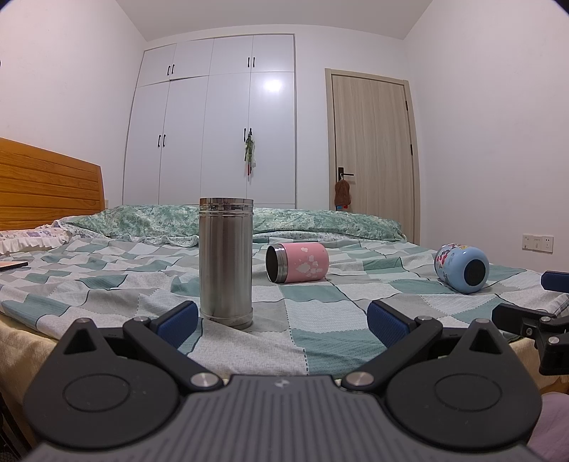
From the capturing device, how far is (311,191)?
231.9 cm

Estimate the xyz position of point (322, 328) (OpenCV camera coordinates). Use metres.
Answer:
(0.041, 0.097, 0.272)

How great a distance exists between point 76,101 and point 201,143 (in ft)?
4.053

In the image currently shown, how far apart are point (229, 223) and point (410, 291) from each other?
0.313 meters

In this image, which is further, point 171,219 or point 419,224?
point 419,224

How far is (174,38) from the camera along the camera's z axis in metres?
2.167

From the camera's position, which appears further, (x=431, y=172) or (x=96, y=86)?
(x=431, y=172)

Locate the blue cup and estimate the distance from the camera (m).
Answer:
[461, 263], 0.366 m

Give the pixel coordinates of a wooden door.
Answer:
(372, 153)

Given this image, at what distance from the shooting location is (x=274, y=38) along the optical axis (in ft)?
7.227

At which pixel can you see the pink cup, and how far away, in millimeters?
(297, 262), 503 millimeters

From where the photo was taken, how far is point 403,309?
31.5 centimetres

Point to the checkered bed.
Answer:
(320, 338)

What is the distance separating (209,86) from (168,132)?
0.599 metres

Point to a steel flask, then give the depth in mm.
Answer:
[226,261], 277 mm

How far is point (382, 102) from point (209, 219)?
2626 mm

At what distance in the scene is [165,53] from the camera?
217.8 centimetres

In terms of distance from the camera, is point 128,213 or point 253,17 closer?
point 128,213

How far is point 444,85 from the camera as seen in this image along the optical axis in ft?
5.612

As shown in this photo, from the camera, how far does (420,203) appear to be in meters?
2.355

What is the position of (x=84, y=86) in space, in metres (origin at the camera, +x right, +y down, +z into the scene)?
(-1.586, -1.206, 1.408)

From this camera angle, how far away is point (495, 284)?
360mm
